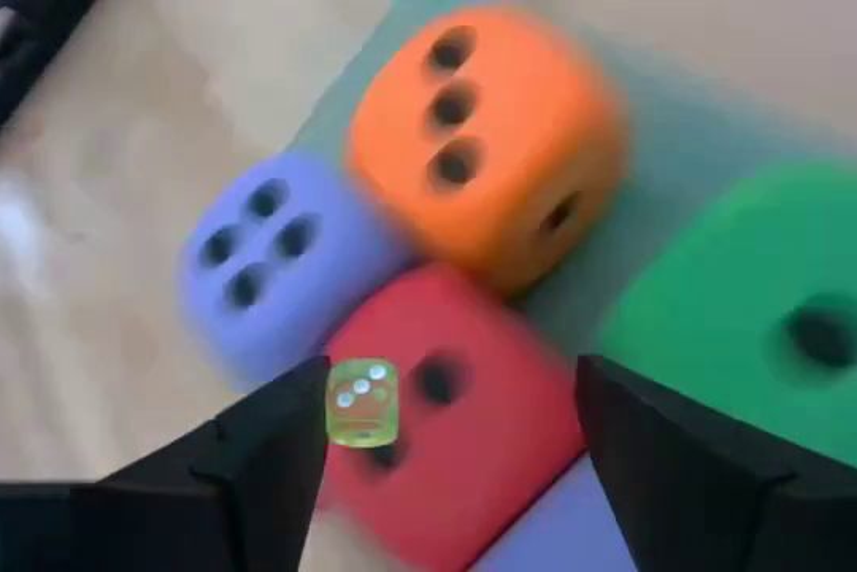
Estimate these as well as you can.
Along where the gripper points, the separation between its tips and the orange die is 7.6 cm.
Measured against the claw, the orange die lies right.
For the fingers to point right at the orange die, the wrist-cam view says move up.
